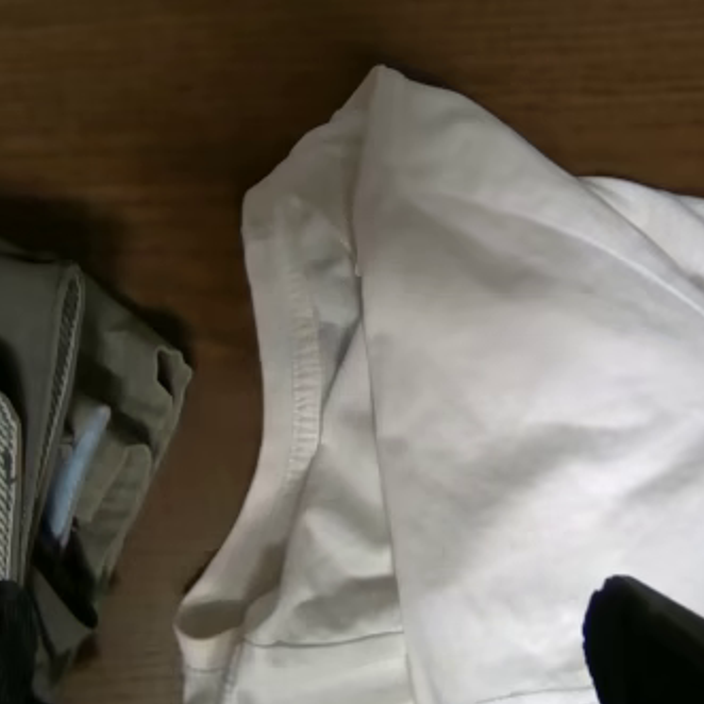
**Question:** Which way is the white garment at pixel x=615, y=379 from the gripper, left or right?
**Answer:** right

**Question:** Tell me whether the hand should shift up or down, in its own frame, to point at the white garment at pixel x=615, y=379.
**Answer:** down

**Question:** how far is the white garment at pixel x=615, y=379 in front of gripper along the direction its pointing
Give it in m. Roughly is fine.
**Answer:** 0.15 meters

